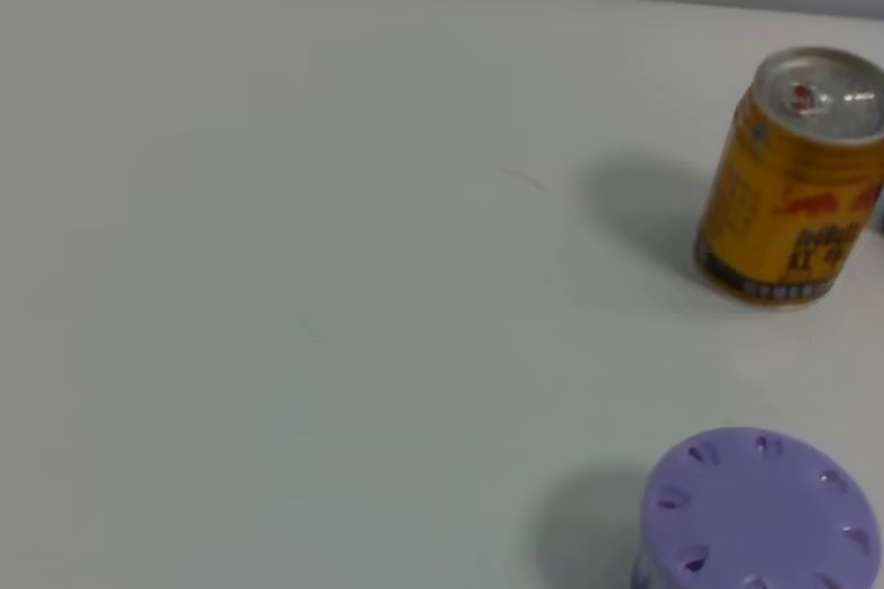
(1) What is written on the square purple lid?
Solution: The lid is round, with no visible writing.
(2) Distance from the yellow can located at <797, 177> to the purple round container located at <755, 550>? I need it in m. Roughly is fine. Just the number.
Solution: 0.17
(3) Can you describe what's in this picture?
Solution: A gold drink can with red animal logos and a container with a round purple lid stand on the right side of a plain, pale surface.
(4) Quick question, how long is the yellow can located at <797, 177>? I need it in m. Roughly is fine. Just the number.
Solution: 0.11
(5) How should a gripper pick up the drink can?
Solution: Grip its sides gently, keeping it upright.
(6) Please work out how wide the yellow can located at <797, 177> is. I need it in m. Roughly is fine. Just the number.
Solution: 0.07
